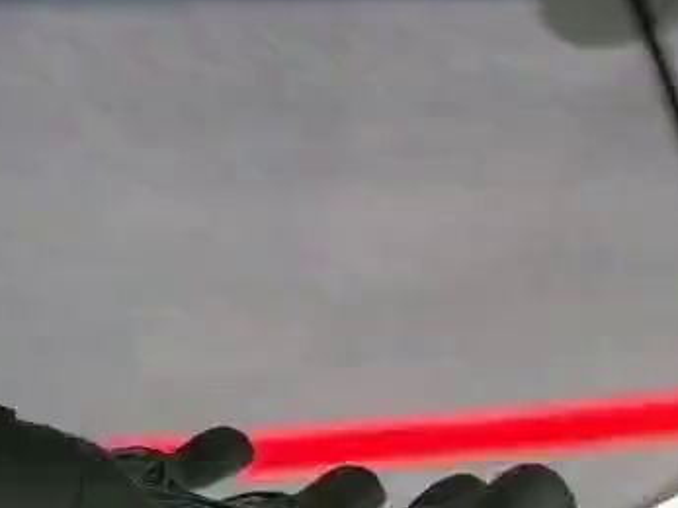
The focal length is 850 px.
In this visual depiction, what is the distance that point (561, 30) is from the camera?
52.08 inches

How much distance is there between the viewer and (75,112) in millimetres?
1283

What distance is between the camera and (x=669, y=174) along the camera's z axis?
1.74 meters

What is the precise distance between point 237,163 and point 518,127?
1.654ft

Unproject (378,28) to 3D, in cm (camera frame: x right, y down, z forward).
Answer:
(5.7, -32.8, 124.2)

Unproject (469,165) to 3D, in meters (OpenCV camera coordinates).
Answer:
(0.244, -0.165, 1.584)

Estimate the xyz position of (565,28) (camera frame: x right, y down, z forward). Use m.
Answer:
(0.352, -0.351, 1.320)

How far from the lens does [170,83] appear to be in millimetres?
1260

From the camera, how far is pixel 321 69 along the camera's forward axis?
4.253ft

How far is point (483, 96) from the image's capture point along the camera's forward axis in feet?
4.67

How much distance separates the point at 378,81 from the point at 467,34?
157mm

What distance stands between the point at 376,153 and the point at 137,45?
481 mm

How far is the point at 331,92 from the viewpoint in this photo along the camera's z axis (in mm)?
1347

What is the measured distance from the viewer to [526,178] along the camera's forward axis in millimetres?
1660

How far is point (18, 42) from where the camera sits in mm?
1147
